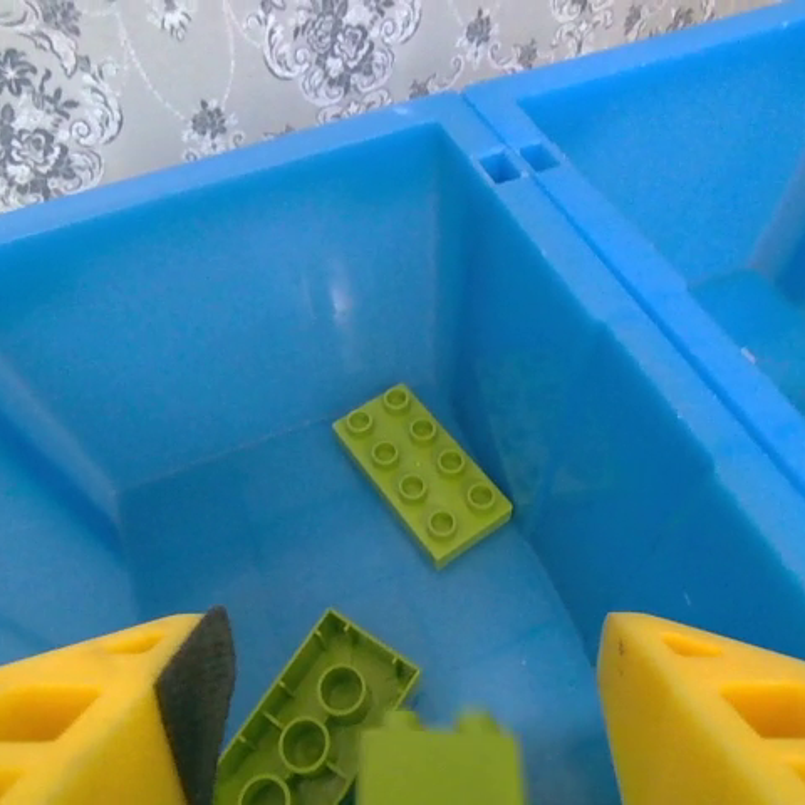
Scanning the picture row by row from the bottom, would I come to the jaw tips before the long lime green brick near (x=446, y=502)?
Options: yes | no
yes
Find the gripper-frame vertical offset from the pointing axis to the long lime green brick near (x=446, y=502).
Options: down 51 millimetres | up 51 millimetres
down 51 millimetres
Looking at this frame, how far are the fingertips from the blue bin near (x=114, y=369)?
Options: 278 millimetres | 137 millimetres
137 millimetres
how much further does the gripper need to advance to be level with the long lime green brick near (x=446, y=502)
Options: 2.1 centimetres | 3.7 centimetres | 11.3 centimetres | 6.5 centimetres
11.3 centimetres
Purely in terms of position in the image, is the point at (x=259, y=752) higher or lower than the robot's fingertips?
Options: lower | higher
lower
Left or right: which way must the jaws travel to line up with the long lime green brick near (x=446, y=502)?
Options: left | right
right
